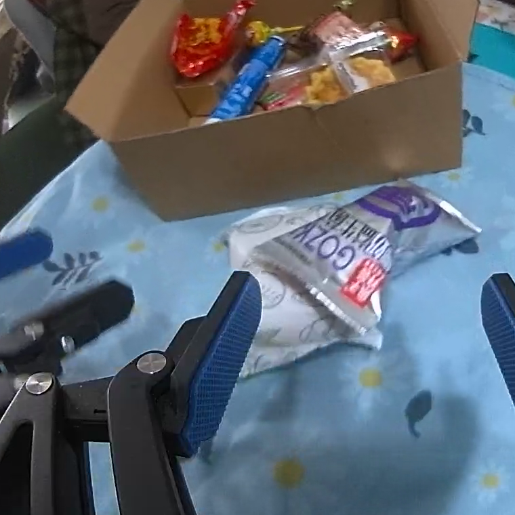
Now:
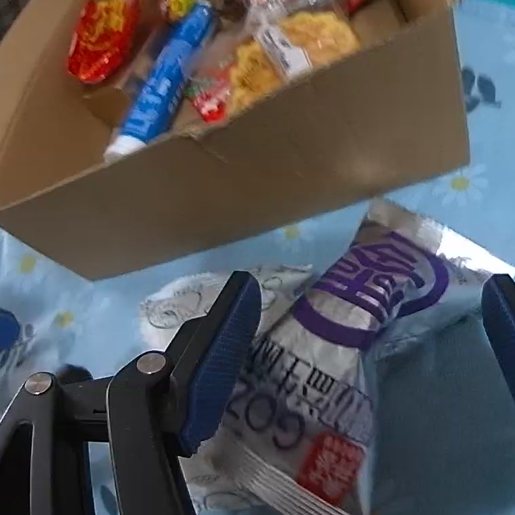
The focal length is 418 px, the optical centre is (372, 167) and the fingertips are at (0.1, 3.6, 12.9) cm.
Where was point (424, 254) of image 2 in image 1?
[426, 199]
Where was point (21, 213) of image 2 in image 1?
[138, 147]
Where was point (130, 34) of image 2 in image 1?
[224, 48]
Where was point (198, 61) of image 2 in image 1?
[271, 79]
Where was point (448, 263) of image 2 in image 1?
[441, 207]
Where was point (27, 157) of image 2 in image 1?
[137, 116]
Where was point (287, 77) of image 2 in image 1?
[352, 93]
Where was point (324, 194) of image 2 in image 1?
[365, 171]
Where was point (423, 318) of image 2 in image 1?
[421, 237]
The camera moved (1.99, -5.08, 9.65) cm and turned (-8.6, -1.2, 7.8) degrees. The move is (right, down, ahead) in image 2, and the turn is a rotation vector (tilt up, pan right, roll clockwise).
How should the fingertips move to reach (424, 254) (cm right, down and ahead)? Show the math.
In image 1: (426, 199)
Lens distortion: small
Corrected for the turn = (426, 199) rotated by (8.6, 1.2, -7.8) degrees = (435, 128)
Parallax in y = 128 - 254 = -126 px
Pixels from centre = 128 - 167 = -39 px
Depth = (focal length * move down - pixels from centre * move ahead) / parallax = (418 * (-5.08) - (-39) * 9.65) / (-126) = (-2123.44 - (-376.35)) / (-126) = -1747.09 / (-126) = 13.9 cm
Right of the camera = (x - centre x) * depth / focal length = (424 - 372) * 13.9 / 418 = 1.7 cm
Down from the camera = (y - centre y) * depth / focal length = (254 - 167) * 13.9 / 418 = 2.9 cm
From the fingertips = (right, down, depth) - fingertips = (1.7, 2.9, 13.9) - (0.1, 3.6, 12.9) = (1.6, -0.7, 1.0) cm
Between the fingers? maybe
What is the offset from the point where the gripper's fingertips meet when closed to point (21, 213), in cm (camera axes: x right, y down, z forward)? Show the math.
In image 1: (138, 147)
Lens distortion: too large to triangulate
Depth ≈ 13.3 cm
Right of the camera ≈ -15.3 cm
Down from the camera ≈ 2.0 cm
From the fingertips = (right, down, depth) - fingertips = (-15.3, 2.0, 13.3) - (0.1, 3.6, 12.9) = (-15.4, -1.6, 0.4) cm
Between the fingers? no
